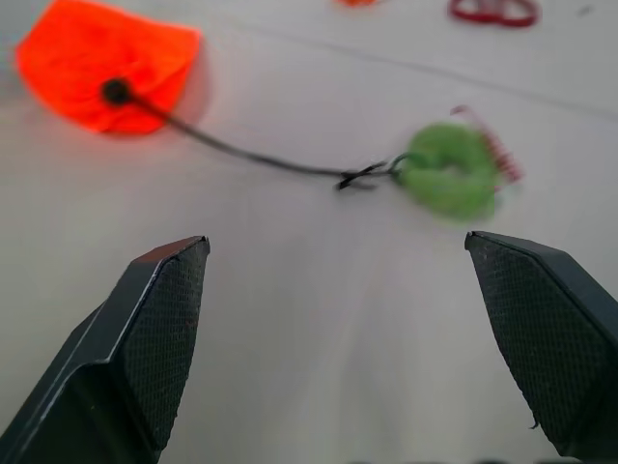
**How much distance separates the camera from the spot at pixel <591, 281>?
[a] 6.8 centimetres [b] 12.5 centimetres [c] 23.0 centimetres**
a

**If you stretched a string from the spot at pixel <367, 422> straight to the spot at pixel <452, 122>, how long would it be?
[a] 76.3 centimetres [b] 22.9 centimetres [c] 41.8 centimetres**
b

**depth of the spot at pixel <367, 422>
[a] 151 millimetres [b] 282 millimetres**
a

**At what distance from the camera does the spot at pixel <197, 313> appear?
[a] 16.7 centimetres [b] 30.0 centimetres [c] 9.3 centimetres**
c

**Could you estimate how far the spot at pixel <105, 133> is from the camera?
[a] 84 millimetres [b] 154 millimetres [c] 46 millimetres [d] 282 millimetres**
d

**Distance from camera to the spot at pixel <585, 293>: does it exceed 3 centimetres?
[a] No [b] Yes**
b

